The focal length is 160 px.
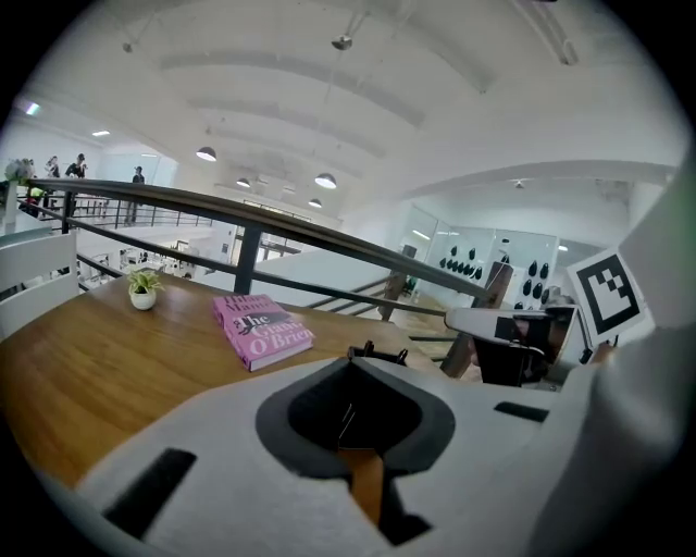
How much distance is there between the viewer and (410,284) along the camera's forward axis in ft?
12.719

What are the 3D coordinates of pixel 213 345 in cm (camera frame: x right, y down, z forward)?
(-25.8, 13.3, 25.1)

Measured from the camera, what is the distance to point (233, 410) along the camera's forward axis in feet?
0.147

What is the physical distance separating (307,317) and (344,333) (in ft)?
0.413

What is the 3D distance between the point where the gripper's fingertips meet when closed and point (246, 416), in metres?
0.080

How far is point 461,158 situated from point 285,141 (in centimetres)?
416.8

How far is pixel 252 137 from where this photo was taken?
3.228m

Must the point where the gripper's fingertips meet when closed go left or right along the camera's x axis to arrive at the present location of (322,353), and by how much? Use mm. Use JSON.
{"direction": "left", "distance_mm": 65}

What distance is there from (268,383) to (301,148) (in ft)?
16.935

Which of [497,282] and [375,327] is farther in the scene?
[497,282]

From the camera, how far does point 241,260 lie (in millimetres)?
527

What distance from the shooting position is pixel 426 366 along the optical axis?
0.420 m

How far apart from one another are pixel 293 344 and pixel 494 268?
1521mm

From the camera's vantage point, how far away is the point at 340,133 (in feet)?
9.820

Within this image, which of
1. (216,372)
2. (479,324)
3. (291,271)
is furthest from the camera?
(291,271)

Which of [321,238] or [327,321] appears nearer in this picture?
[327,321]

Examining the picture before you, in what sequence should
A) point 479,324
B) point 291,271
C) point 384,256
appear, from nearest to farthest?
point 479,324 → point 384,256 → point 291,271

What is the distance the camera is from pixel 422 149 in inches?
88.10

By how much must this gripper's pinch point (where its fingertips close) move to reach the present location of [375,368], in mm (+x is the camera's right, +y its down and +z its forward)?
(9, 2, -19)

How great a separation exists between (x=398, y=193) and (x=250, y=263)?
9.783 ft

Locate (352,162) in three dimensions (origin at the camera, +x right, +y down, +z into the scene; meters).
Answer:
(0.157, -3.102, 3.916)

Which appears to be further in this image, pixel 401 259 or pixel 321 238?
pixel 401 259

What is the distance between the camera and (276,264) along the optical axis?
71.20 inches

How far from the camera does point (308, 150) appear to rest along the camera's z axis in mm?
3719

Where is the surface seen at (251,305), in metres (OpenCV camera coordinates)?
(-0.251, 0.075, 0.393)

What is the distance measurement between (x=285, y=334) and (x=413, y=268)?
610mm

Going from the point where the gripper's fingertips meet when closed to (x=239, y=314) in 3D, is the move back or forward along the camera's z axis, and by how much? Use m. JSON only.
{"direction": "forward", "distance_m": 0.222}
